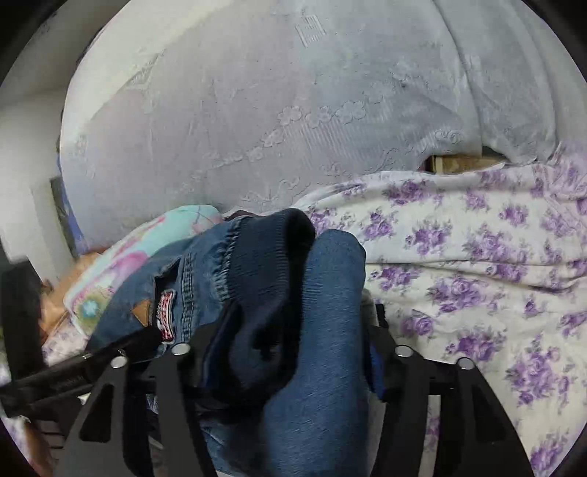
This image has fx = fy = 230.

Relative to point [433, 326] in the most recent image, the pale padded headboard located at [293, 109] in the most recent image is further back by 0.170 m.
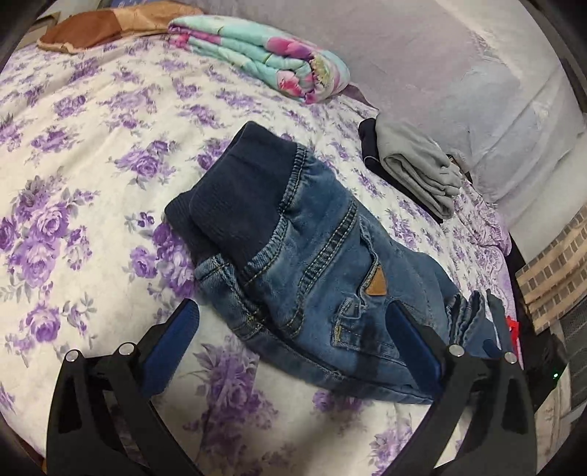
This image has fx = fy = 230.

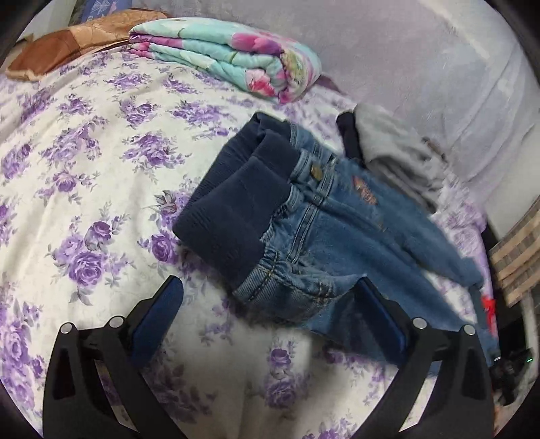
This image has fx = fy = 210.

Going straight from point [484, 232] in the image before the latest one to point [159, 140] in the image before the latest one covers 0.992 m.
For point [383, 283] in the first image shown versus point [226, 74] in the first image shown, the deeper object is point [226, 74] in the first image shown.
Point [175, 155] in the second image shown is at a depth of 0.145 m.
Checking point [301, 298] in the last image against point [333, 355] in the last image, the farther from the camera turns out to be point [333, 355] in the last image.
